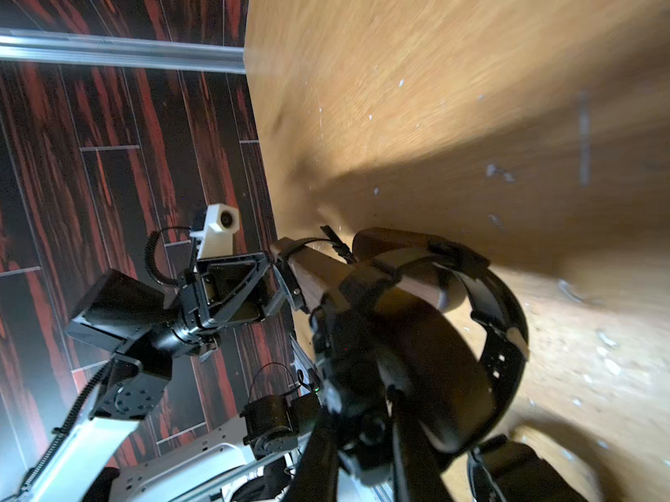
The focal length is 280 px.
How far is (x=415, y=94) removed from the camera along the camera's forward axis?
176 mm

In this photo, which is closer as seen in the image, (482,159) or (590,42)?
(590,42)

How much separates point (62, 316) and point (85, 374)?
5.36 inches

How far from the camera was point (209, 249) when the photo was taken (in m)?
0.331

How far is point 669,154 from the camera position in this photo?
78mm

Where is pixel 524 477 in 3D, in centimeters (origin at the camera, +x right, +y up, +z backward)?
(8.8, -9.7, -12.4)

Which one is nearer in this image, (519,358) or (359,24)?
(519,358)

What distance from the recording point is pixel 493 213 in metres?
0.140

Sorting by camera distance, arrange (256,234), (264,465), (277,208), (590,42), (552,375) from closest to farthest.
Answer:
(590,42) < (552,375) < (264,465) < (277,208) < (256,234)

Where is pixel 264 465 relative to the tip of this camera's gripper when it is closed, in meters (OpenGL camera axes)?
(-0.138, -0.325, -0.445)

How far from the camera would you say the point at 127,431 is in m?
0.368

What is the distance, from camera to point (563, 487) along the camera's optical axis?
11.6 cm

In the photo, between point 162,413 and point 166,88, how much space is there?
30.30 inches

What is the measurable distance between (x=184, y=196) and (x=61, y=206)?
23.5 cm

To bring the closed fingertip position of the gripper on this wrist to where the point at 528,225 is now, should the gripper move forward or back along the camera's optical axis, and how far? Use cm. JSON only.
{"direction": "forward", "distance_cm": 2.8}

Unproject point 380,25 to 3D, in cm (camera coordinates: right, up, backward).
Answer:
(3.3, 14.9, -19.6)

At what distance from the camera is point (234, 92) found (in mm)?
788

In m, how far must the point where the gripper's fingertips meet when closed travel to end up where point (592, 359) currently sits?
0.101

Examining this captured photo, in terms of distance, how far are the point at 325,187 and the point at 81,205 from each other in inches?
25.37

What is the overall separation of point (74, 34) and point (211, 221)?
63.9cm

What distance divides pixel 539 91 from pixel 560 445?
0.153 metres

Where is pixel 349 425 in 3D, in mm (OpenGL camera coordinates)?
(4, -45, -78)

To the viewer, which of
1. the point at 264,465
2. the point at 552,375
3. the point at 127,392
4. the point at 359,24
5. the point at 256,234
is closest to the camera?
the point at 552,375

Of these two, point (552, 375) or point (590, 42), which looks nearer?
point (590, 42)

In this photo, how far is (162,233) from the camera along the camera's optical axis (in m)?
0.742

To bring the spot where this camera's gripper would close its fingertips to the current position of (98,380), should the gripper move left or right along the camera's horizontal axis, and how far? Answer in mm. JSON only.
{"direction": "left", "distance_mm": 279}

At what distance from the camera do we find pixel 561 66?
0.330 ft
